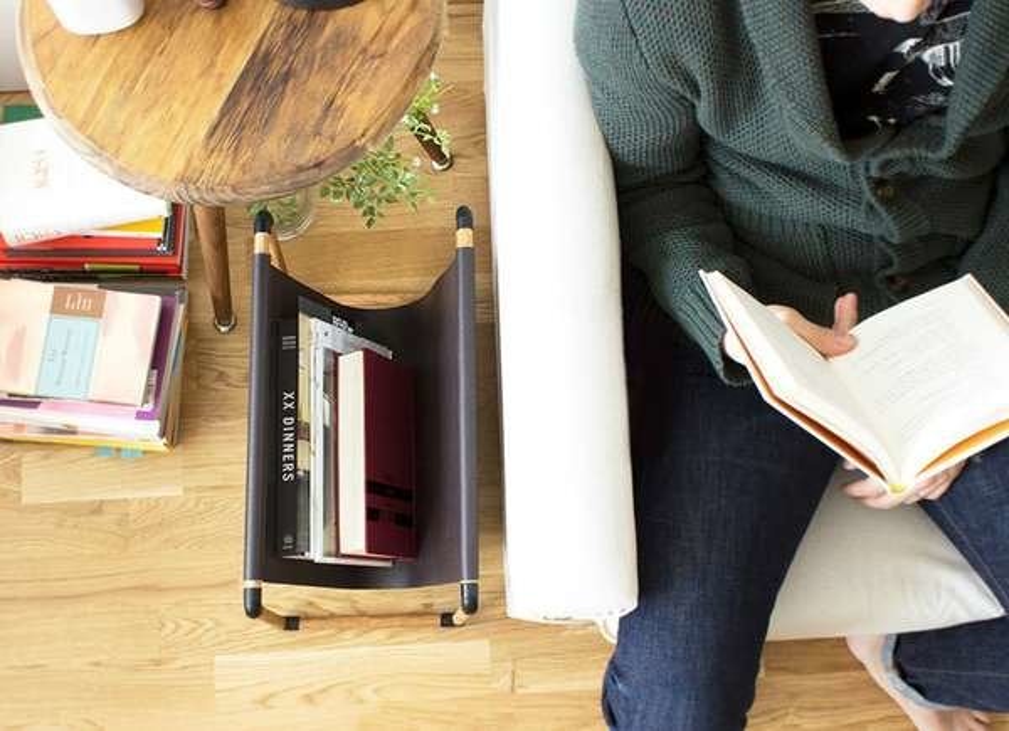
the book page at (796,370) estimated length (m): 0.2
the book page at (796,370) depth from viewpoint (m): 1.2
